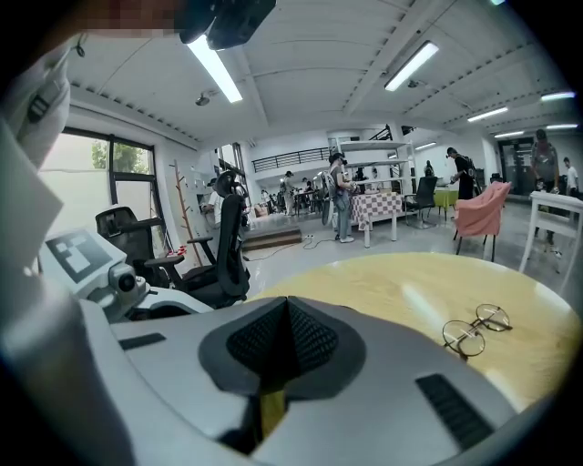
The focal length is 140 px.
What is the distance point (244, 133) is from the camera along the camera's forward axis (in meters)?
2.830

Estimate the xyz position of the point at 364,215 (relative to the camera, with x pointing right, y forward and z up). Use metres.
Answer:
(1.045, 1.769, 0.211)

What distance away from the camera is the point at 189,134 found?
2.354 meters

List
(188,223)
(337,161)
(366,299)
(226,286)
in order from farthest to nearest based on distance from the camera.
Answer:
(337,161)
(188,223)
(226,286)
(366,299)

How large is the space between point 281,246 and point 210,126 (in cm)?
312.0

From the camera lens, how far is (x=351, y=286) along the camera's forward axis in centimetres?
22.1

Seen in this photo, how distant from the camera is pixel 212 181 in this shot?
2.376 meters

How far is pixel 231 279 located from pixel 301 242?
2072 mm

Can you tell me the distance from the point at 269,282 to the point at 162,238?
7.809 ft

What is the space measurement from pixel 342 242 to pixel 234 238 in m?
1.890

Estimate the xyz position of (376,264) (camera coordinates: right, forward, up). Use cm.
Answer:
(18.5, 26.0, -7.2)

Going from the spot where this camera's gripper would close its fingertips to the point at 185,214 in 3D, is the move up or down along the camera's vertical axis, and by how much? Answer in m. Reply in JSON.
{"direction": "up", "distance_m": 0.263}

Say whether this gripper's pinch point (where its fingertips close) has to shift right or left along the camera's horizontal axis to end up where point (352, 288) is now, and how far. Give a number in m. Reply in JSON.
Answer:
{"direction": "right", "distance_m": 0.114}

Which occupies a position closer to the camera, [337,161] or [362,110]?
[337,161]

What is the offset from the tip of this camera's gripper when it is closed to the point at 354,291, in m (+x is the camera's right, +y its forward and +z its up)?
(0.116, 0.100, -0.049)

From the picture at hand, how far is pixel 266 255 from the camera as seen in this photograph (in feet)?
8.359

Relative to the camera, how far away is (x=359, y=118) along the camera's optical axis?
2.627 meters

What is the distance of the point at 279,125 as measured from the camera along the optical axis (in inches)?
109.59

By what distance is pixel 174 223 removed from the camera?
2156 mm

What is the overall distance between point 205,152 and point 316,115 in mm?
2972

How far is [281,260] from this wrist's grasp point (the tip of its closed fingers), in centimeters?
213.8

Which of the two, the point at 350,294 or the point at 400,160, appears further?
the point at 400,160

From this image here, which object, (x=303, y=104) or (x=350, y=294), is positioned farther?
(x=303, y=104)

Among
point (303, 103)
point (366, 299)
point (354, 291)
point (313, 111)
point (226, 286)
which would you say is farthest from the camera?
point (313, 111)

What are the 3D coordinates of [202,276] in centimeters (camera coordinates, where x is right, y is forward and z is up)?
(-70.0, 97.5, -37.0)

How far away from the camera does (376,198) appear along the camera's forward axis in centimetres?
172.6

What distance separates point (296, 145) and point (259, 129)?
272.1 centimetres
